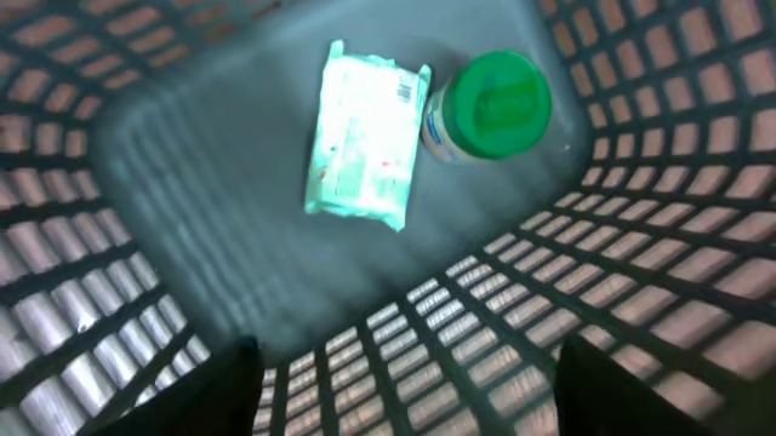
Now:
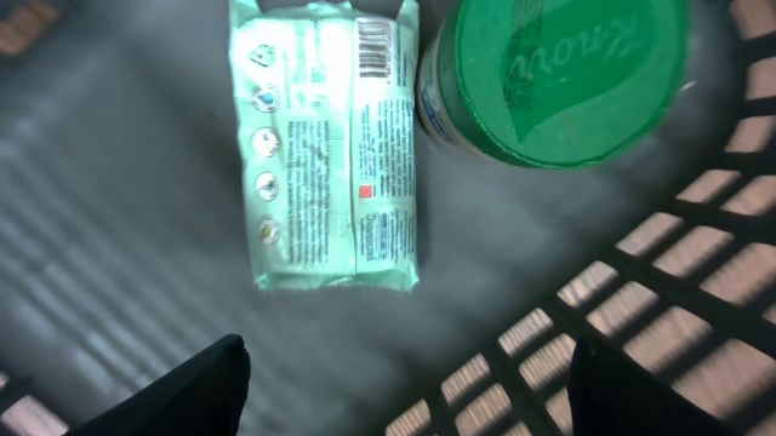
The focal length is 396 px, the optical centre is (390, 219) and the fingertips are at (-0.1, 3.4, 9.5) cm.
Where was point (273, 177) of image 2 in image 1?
[335, 144]
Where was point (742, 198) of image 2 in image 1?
[582, 203]
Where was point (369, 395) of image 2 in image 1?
[354, 300]
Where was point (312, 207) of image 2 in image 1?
[354, 166]
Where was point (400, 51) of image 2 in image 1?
[419, 92]
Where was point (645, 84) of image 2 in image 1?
[533, 127]
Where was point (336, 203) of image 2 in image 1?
[368, 167]
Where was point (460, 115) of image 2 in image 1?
[451, 125]
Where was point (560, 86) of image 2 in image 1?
[497, 119]
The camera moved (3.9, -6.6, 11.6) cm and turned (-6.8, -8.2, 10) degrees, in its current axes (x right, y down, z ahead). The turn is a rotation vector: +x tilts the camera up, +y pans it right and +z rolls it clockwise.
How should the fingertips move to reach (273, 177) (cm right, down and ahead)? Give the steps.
Match in image 1: (335, 144)
Lens distortion: small
Without the rotation = (335, 144) rotated by (6.8, 8.2, -10) degrees = (375, 101)
Disparity in x = 375 − 273 = 102 px
Pixels from centre = 375 − 390 = -15 px
Depth = (focal length × move right − pixels from centre × move ahead) ÷ disparity = (396 × 3.9 − (-15) × 11.6) ÷ 102 = (1544.4 − (-174)) ÷ 102 = 1718.4 ÷ 102 = 16.8 cm
Right of the camera = (x − centre x) × depth ÷ focal length = (273 − 390) × 16.8 ÷ 396 = -5.0 cm
Down from the camera = (y − centre y) × depth ÷ focal length = (177 − 219) × 16.8 ÷ 396 = -1.8 cm
Offset = (right, down, depth) − fingertips = (-5.0, -1.8, 16.8) − (-0.1, 3.4, 9.5) = (-4.9, -5.2, 7.3) cm
Between the fingers? no
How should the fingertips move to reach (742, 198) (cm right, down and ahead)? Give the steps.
Match in image 1: (582, 203)
Lens distortion: small
Without the rotation = (582, 203) rotated by (6.8, 8.2, -10) degrees = (651, 110)
Disparity in x = 651 − 742 = -91 px
Pixels from centre = 651 − 390 = 261 px
Depth = (focal length × move right − pixels from centre × move ahead) ÷ disparity = (396 × 3.9 − 261 × 11.6) ÷ (-91) = (1544.4 − 3027.6) ÷ (-91) = -1483.2 ÷ (-91) = 16.3 cm
Right of the camera ≈ 14.7 cm
Down from the camera ≈ -0.9 cm
Offset = (right, down, depth) − fingertips = (14.7, -0.9, 16.3) − (-0.1, 3.4, 9.5) = (14.8, -4.3, 6.8) cm
Between the fingers? no
